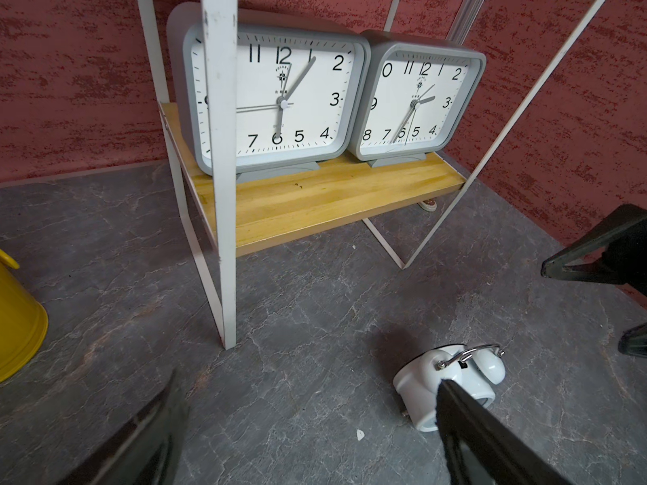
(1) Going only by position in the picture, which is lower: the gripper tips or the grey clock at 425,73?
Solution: The gripper tips
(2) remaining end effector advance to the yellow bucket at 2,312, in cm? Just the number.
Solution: 11.2
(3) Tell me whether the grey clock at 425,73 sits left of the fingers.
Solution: No
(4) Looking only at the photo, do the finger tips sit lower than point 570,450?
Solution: No
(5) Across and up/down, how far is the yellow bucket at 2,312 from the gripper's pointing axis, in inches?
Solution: 10.0 to the left, 2.4 down
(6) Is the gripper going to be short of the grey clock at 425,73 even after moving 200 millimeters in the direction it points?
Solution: Yes
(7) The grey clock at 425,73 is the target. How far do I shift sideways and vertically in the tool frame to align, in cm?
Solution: 11.0 to the right, 10.4 up
